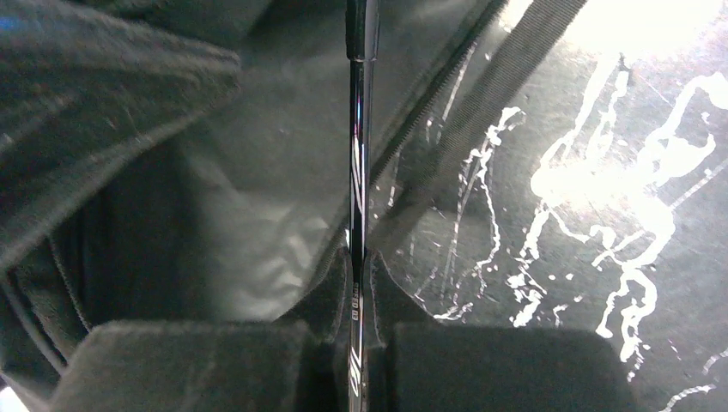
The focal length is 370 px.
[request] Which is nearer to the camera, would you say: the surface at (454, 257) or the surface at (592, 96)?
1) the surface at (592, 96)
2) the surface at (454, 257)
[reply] 1) the surface at (592, 96)
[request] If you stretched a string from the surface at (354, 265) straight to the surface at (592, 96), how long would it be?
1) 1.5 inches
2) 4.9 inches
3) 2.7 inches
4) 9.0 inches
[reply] 2) 4.9 inches
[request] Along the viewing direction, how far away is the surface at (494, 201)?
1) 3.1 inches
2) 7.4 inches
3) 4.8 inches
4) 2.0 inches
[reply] 2) 7.4 inches
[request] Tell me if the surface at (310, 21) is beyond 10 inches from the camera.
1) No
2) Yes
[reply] 1) No
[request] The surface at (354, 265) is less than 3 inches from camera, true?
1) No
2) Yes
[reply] 1) No
